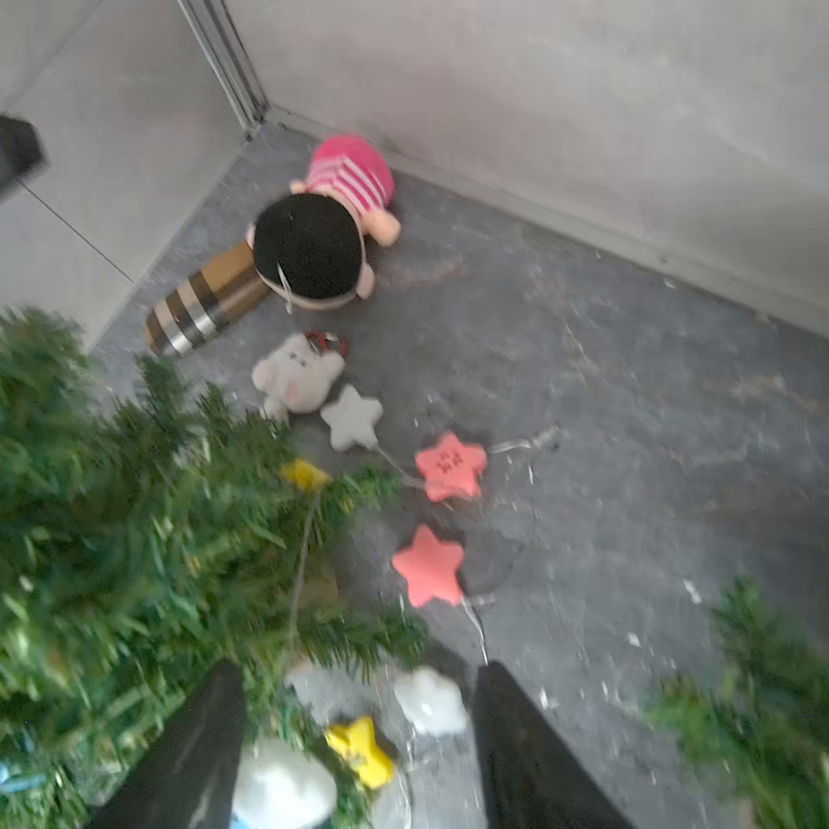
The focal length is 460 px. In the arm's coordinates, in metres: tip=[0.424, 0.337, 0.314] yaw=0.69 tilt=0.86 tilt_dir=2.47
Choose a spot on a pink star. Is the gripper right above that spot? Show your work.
Pink star: at (427, 562)
Going straight down, the gripper lands at: (454, 630)
Gap right in the image ≈ -0.018 m
Gap up in the image ≈ 0.047 m
Image right, in the arm's axes = (cos(yaw), sin(yaw)) = (cos(0.69), sin(0.69)) = (0.771, 0.637)
Image up, in the arm's axes = (-sin(yaw), cos(yaw)) = (-0.637, 0.771)
Move = gap right × image right + gap up × image up = -0.018 × (0.771, 0.637) + 0.047 × (-0.637, 0.771) = (-0.044, 0.025) m
Goal = tip + move = (0.424, 0.337) + (-0.044, 0.025) = (0.380, 0.362) m
Distance to move = √((-0.044)² + 0.025²) = 0.051 m
Lined up (within 0.02 m)? 0.051 ≥ 0.02, so no
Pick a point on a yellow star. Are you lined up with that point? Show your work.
Yellow star: at (372, 758)
Going straight down, the gripper lands at: (454, 630)
Gap right in the image ≈ -0.063 m
Gap up in the image ≈ -0.081 m
Image right, in the arm's axes = (cos(yaw), sin(yaw)) = (cos(0.69), sin(0.69)) = (0.771, 0.637)
Image up, in the arm's axes = (-sin(yaw), cos(yaw)) = (-0.637, 0.771)
Move = gap right × image right + gap up × image up = -0.063 × (0.771, 0.637) + (-0.081) × (-0.637, 0.771) = (0.003, -0.103) m
Goal = tip + move = (0.424, 0.337) + (0.003, -0.103) = (0.427, 0.234) m
Distance to move = √(0.003² + (-0.103)²) = 0.103 m
Lined up (within 0.02 m)? 0.103 ≥ 0.02, so no
